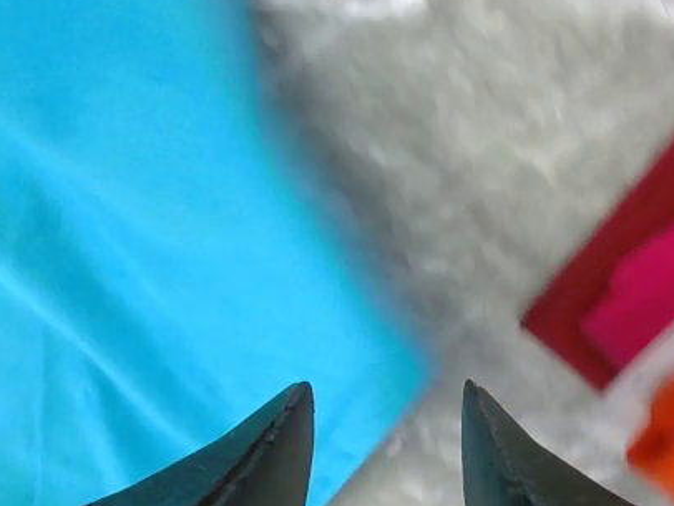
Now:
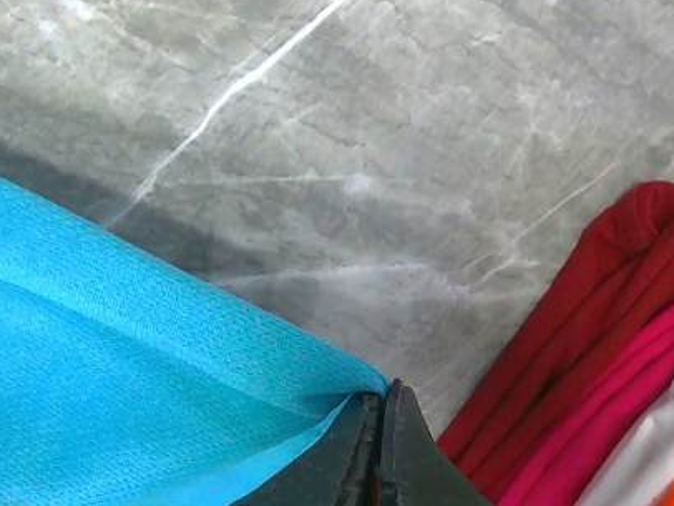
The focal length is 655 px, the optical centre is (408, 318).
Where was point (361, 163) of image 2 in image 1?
out of view
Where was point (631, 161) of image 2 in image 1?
out of view
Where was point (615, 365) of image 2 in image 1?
out of view
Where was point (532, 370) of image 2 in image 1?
out of view
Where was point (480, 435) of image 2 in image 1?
out of view
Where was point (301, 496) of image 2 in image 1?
on the gripper
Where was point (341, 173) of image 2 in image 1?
out of view
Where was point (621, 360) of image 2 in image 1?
out of view
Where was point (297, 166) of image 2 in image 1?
out of view
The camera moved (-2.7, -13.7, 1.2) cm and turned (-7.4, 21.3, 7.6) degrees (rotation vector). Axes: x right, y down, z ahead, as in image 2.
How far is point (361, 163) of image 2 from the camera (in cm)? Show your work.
In image 1: out of view, so can't triangulate
Depth ≈ 18.9 cm
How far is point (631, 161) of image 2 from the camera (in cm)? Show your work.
In image 1: out of view, so can't triangulate
Depth ≈ 22.3 cm
